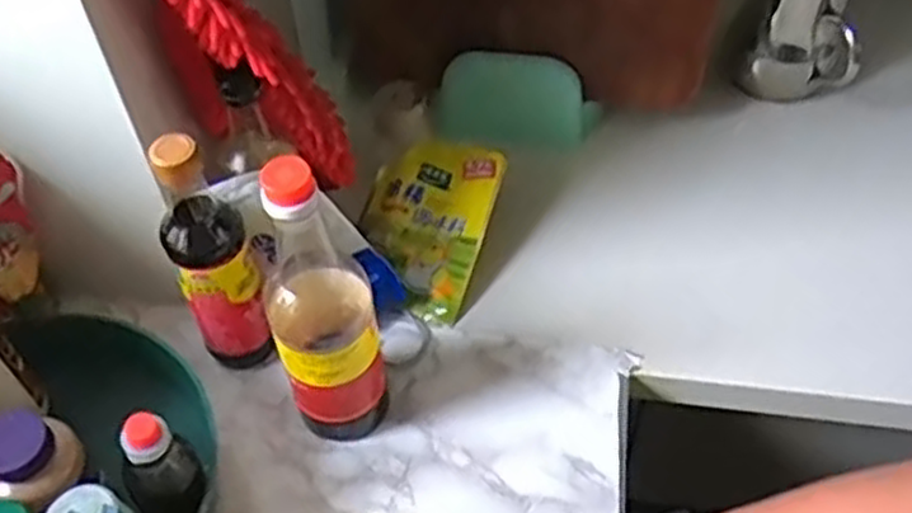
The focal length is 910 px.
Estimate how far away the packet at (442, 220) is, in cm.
84.7
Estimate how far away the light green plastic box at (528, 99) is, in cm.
95.3
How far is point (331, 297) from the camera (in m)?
0.624
